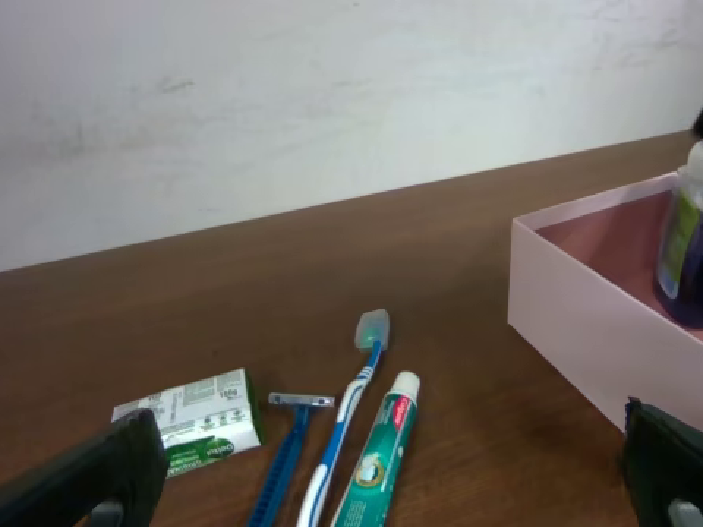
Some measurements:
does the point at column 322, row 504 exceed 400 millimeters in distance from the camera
No.

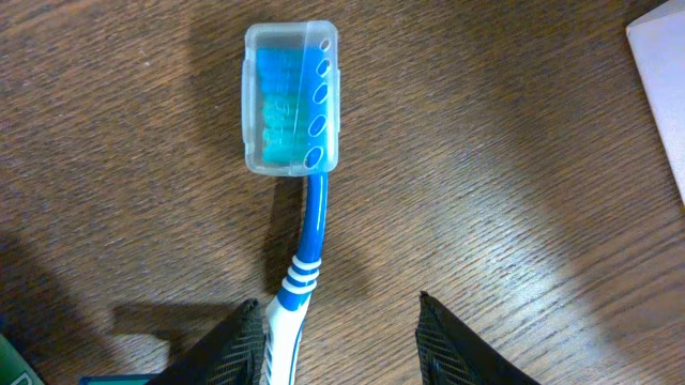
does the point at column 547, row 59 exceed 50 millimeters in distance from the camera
Yes.

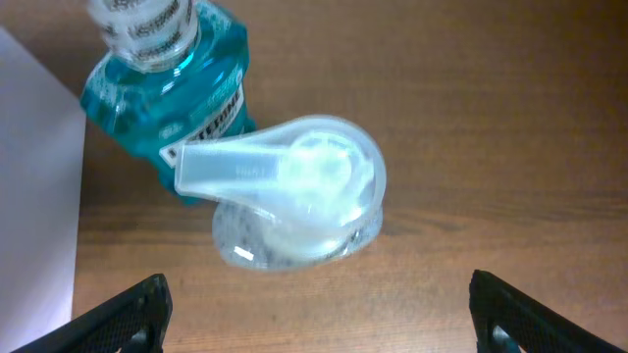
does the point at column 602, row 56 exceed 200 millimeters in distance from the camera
Yes.

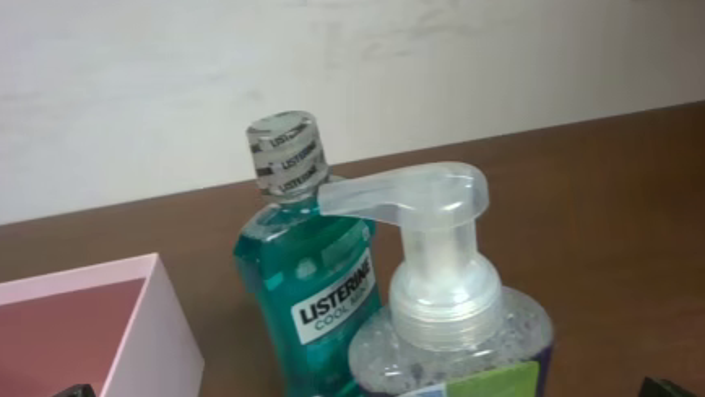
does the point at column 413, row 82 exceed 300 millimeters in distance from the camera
Yes.

